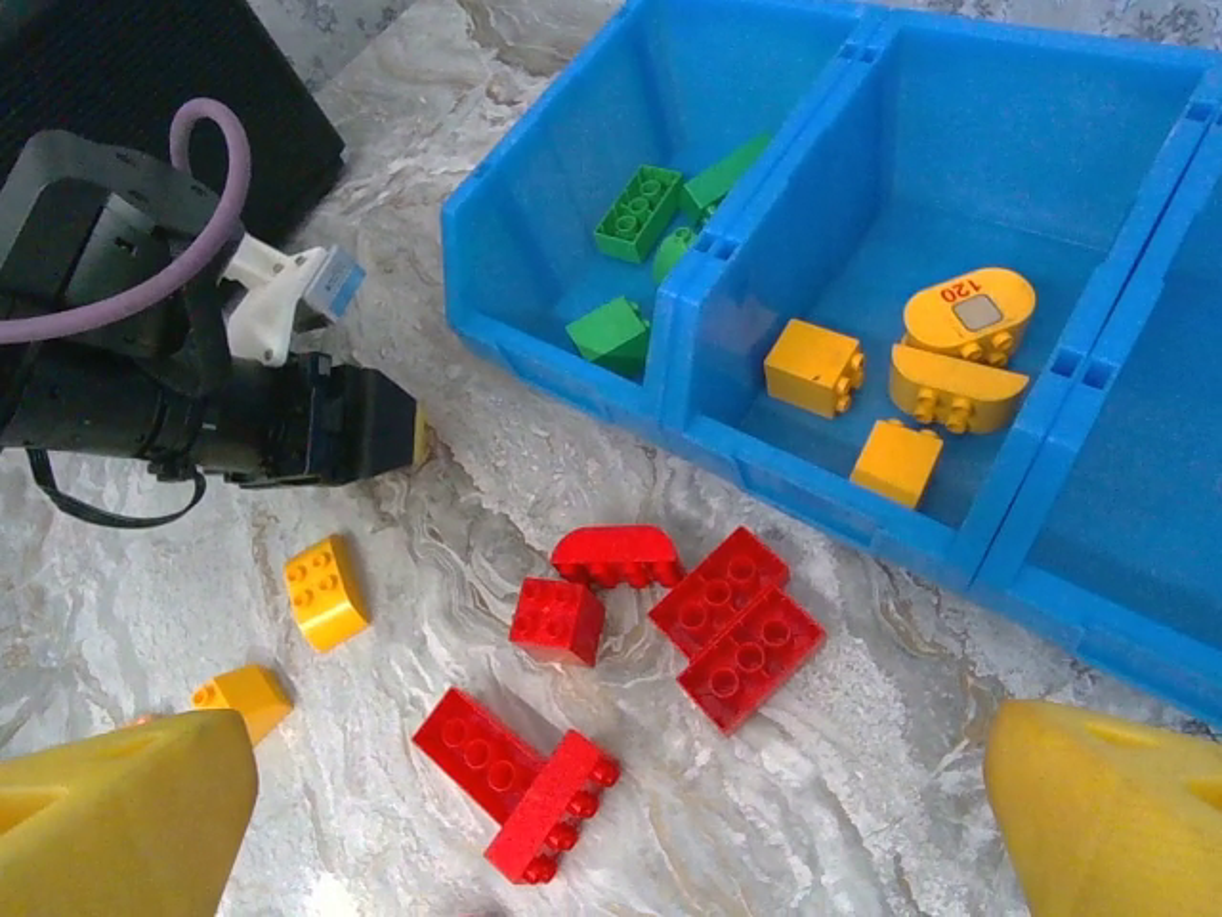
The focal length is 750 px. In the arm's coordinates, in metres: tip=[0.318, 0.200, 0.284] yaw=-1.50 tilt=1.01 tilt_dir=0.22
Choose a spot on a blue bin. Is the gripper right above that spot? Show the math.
Blue bin: pixel (1104, 558)
Going straight down, the gripper lands at: (771, 858)
Error right in the image: about 0.163 m
Error up in the image: about 0.113 m
Image right, in the arm's axes = (cos(yaw), sin(yaw)) = (cos(-1.50), sin(-1.50)) = (0.071, -0.997)
Image up, in the arm's axes = (-sin(yaw), cos(yaw)) = (0.997, 0.071)
Move = error right * image right + error up * image up = 0.163 * (0.071, -0.997) + 0.113 * (0.997, 0.071) = (0.124, -0.154) m
New position = tip + move = (0.318, 0.200) + (0.124, -0.154) = (0.442, 0.046) m
Distance to move = sqrt(0.124^2 + (-0.154)^2) = 0.198 m
Lined up (within 0.02 m)? 0.198 >= 0.02, so no
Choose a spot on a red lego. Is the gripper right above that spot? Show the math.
Red lego: pixel (558, 619)
Going straight down, the gripper lands at: (771, 858)
Error right in the image: about -0.081 m
Error up in the image: about 0.099 m
Image right, in the arm's axes = (cos(yaw), sin(yaw)) = (cos(-1.50), sin(-1.50)) = (0.071, -0.997)
Image up, in the arm's axes = (-sin(yaw), cos(yaw)) = (0.997, 0.071)
Move = error right * image right + error up * image up = -0.081 * (0.071, -0.997) + 0.099 * (0.997, 0.071) = (0.093, 0.088) m
New position = tip + move = (0.318, 0.200) + (0.093, 0.088) = (0.411, 0.288) m
Distance to move = sqrt(0.093^2 + 0.088^2) = 0.128 m
Lined up (within 0.02 m)? 0.128 >= 0.02, so no
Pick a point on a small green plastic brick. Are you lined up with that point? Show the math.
Small green plastic brick: pixel (638, 218)
Going straight down, the gripper lands at: (771, 858)
Error right in the image: about -0.035 m
Error up in the image: about 0.362 m
Image right, in the arm's axes = (cos(yaw), sin(yaw)) = (cos(-1.50), sin(-1.50)) = (0.071, -0.997)
Image up, in the arm's axes = (-sin(yaw), cos(yaw)) = (0.997, 0.071)
Move = error right * image right + error up * image up = -0.035 * (0.071, -0.997) + 0.362 * (0.997, 0.071) = (0.358, 0.061) m
New position = tip + move = (0.318, 0.200) + (0.358, 0.061) = (0.676, 0.261) m
Distance to move = sqrt(0.358^2 + 0.061^2) = 0.363 m
Lined up (within 0.02 m)? 0.363 >= 0.02, so no
